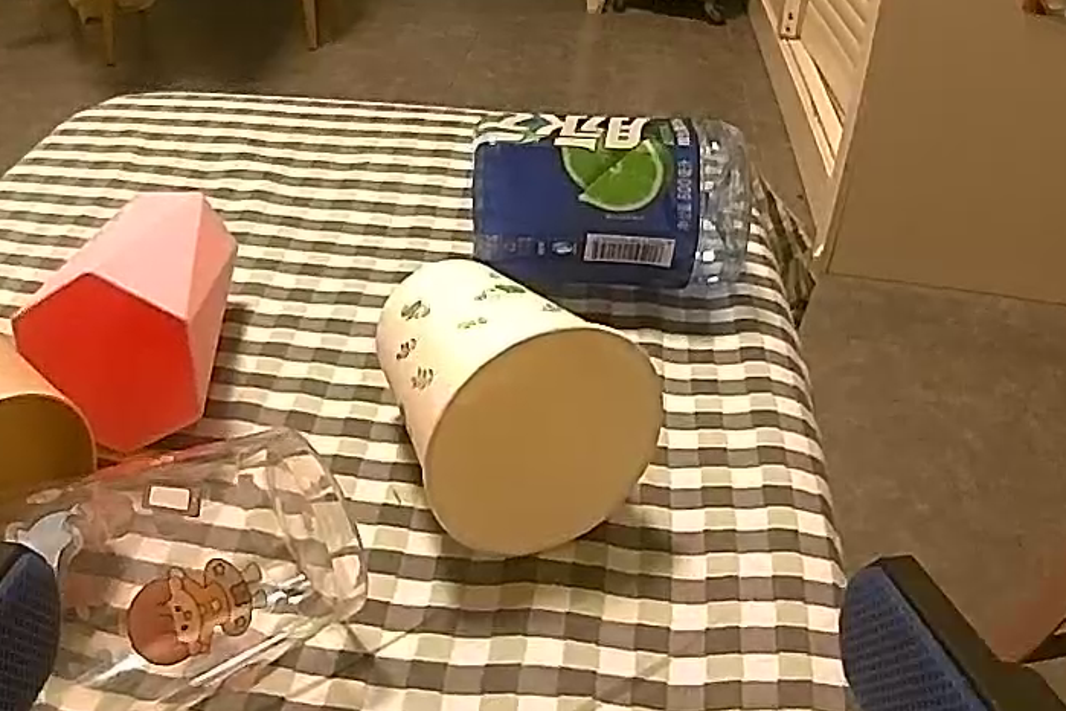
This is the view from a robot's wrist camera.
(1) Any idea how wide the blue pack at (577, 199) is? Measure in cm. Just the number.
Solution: 8.7
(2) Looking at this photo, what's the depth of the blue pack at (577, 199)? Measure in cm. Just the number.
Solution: 35.5
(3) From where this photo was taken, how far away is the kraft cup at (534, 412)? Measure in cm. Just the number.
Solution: 24.6
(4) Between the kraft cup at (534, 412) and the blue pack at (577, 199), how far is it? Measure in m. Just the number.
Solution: 0.130
